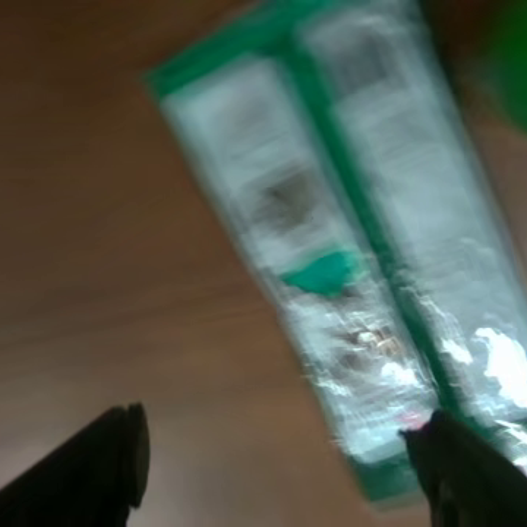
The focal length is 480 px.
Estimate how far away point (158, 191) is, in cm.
29.8
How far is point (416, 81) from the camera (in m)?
0.25
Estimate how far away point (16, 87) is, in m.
0.30
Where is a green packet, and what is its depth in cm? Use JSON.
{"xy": [311, 111], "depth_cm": 25.5}
